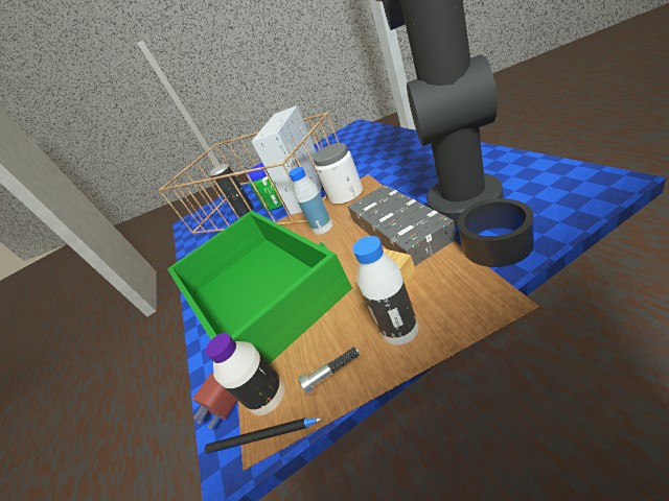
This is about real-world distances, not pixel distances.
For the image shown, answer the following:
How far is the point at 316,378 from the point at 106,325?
2534 millimetres

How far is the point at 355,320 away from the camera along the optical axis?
46.1 cm

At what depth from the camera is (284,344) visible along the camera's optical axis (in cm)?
46.5

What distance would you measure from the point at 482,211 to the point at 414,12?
0.275 metres

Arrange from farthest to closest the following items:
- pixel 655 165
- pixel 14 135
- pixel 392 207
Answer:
pixel 14 135, pixel 655 165, pixel 392 207

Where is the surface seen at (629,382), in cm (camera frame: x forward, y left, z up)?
(96.9, -87.3, -39.1)

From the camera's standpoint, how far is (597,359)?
104.5 cm

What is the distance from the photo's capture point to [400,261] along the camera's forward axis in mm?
459

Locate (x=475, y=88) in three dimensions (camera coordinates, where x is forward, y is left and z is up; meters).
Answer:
(0.415, -0.178, 0.206)

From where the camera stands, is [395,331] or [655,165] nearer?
[395,331]

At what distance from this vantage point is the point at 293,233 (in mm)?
558

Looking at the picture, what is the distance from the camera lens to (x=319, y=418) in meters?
0.372

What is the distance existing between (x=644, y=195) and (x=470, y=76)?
0.968 ft

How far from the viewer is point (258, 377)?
1.228 ft

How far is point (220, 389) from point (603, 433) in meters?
1.067

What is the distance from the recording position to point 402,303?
1.214 ft

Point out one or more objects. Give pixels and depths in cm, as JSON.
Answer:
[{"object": "plug", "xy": [213, 401], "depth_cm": 39.5}, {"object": "jar", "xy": [338, 173], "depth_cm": 67.8}, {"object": "bottle", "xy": [309, 201], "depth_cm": 62.2}, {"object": "box", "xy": [402, 223], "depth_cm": 52.7}]

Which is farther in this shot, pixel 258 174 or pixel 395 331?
pixel 258 174
